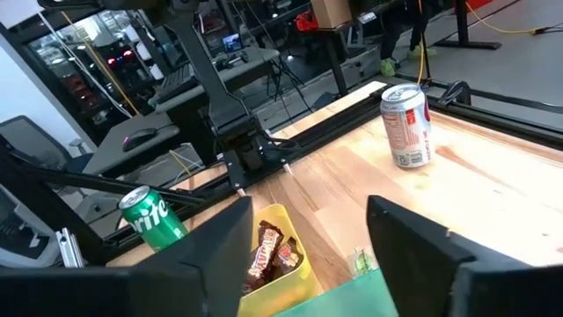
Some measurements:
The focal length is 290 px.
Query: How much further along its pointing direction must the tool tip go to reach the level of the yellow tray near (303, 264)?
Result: 15.5 centimetres
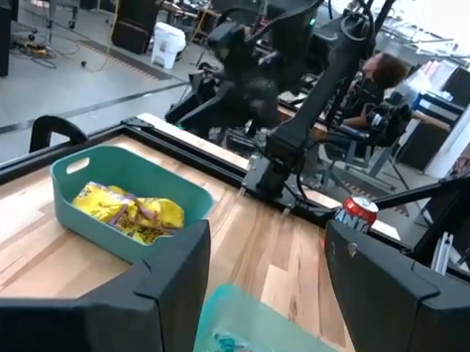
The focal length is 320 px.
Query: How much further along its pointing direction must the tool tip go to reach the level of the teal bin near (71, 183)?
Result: 33.7 centimetres
